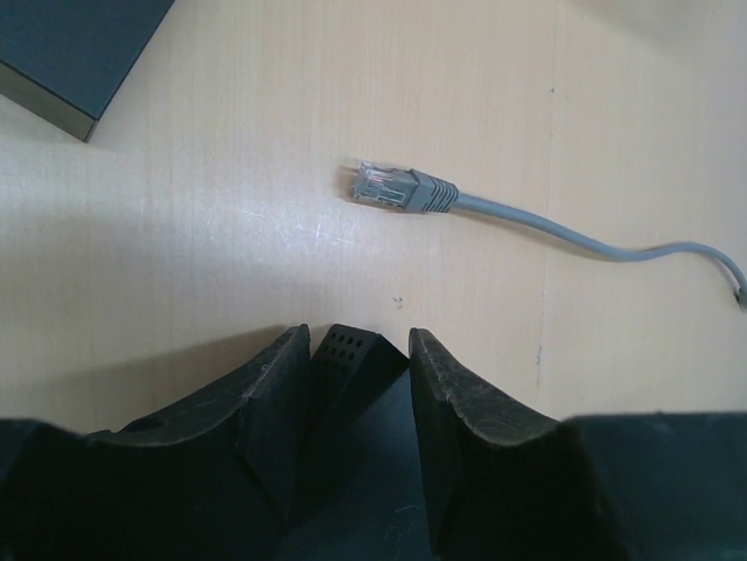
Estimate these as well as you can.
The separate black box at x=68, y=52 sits 10.3cm from the gripper's fingertips.
